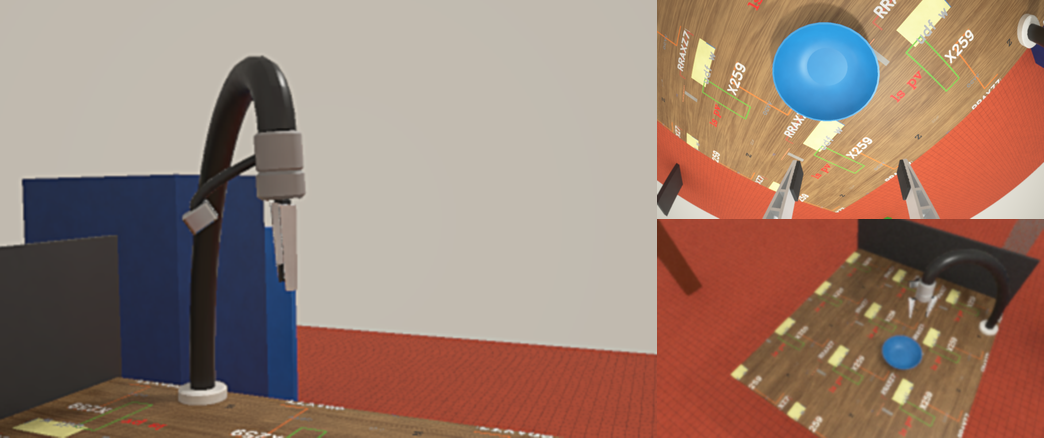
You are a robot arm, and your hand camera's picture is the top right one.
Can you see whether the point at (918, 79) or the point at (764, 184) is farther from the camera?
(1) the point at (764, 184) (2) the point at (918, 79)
(1) the point at (764, 184)

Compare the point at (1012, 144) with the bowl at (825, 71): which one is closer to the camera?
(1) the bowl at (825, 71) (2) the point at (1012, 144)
(1) the bowl at (825, 71)

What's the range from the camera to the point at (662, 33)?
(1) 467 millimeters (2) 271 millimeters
(2) 271 millimeters

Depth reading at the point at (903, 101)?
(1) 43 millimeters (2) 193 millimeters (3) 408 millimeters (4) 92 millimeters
(3) 408 millimeters

